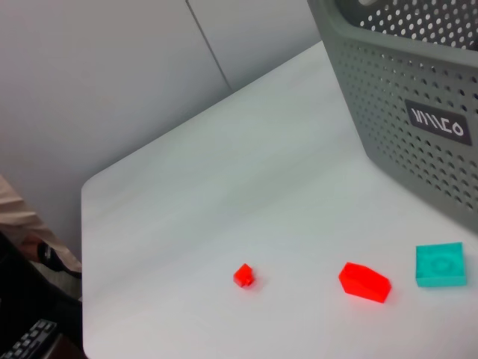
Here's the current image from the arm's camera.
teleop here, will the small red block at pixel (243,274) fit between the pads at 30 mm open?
Yes.

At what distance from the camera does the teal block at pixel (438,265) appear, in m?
0.315 m.

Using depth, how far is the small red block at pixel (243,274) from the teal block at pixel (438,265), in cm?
15.5 cm.

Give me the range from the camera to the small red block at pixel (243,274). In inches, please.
15.3 in.

